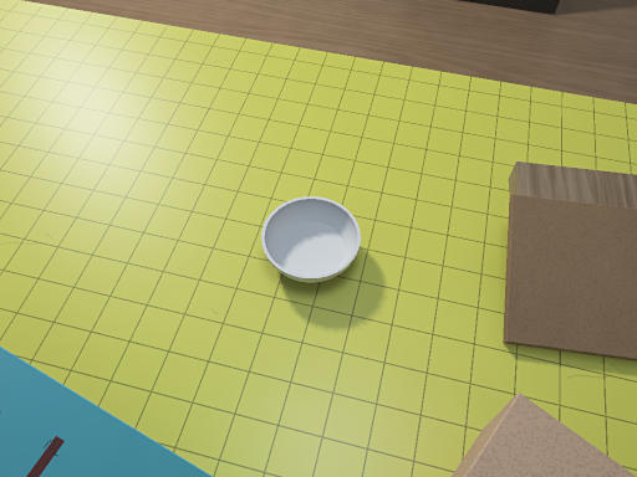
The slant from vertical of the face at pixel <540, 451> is 90°.
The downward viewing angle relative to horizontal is 56°.
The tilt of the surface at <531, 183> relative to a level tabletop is 0°.
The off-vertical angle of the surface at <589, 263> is 72°.
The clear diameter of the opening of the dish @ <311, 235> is 6 centimetres.
